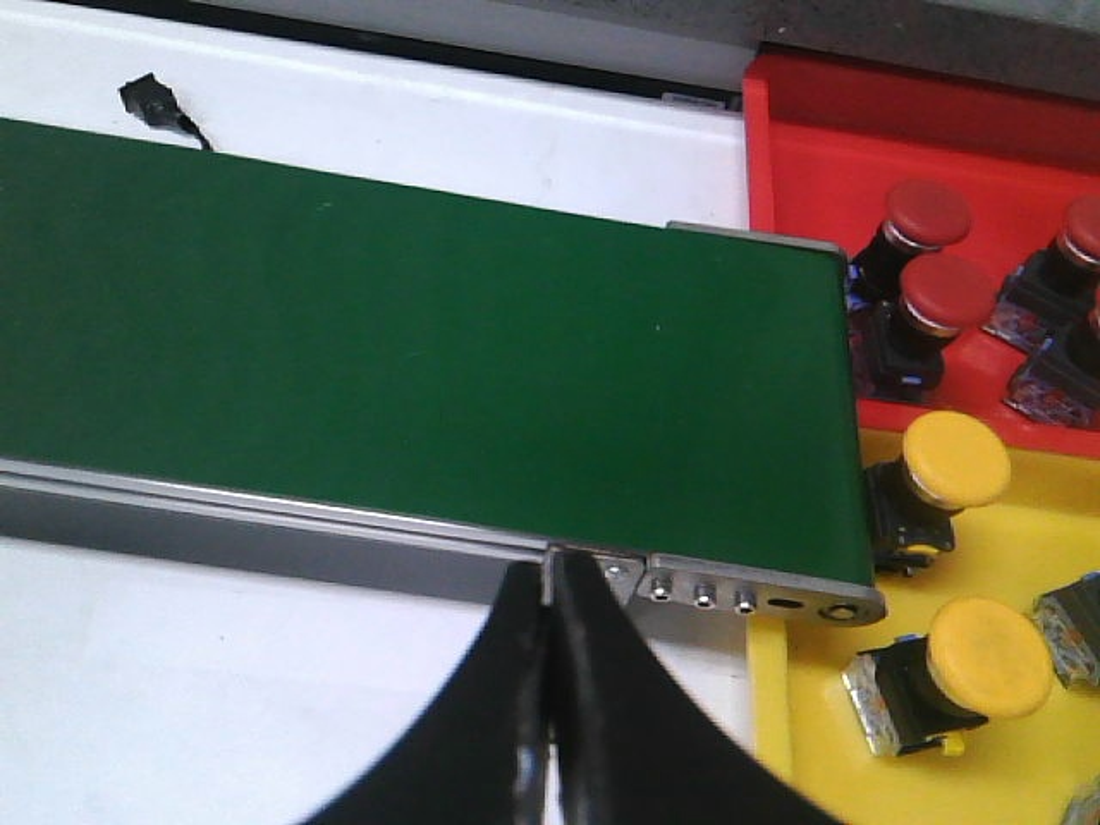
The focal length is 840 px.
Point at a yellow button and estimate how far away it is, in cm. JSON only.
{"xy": [990, 666], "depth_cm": 25.9}
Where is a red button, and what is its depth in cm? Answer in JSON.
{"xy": [930, 213], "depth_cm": 36.8}
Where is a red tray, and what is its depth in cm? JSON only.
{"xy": [843, 129], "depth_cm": 50.6}
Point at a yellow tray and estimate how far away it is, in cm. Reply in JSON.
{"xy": [1025, 545], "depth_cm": 37.1}
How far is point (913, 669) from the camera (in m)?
0.29
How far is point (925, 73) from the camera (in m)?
0.47
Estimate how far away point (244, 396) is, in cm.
29.0
